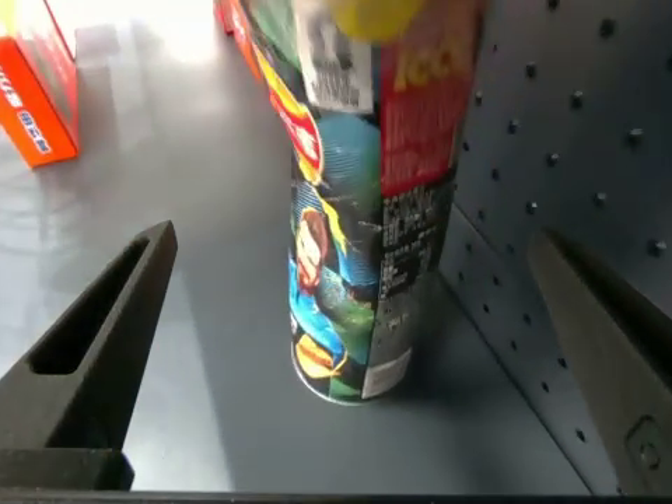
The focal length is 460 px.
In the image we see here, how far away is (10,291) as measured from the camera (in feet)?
0.885

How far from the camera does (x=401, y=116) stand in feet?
0.388

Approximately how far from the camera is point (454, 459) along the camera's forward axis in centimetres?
21.1

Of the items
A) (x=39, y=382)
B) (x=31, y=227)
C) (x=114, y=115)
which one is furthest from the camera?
(x=114, y=115)

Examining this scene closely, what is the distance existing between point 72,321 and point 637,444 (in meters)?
0.103

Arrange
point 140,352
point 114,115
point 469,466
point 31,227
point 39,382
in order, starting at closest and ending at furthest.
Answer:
1. point 39,382
2. point 140,352
3. point 469,466
4. point 31,227
5. point 114,115

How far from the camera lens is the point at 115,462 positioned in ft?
0.208

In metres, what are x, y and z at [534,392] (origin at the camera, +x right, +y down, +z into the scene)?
(0.094, 0.067, 0.221)

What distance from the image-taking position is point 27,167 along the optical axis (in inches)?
13.89

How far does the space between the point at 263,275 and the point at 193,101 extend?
20.8 centimetres

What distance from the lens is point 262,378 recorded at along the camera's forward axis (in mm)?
237

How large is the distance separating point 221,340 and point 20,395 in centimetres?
18.2

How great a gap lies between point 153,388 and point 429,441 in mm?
139

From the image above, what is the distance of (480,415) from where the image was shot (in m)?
0.225

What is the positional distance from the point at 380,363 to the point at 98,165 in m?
0.273

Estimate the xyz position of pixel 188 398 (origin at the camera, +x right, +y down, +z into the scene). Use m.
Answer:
(-0.074, 0.074, 0.231)

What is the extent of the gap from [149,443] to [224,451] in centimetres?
3.6

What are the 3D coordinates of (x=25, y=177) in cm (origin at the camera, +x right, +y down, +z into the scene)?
(-23.4, -5.7, 34.4)

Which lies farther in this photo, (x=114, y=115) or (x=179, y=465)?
(x=114, y=115)

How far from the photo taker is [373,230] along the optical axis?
14.6cm

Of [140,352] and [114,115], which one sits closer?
[140,352]

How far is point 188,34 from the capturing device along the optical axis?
19.35 inches

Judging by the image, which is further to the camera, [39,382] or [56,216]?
[56,216]
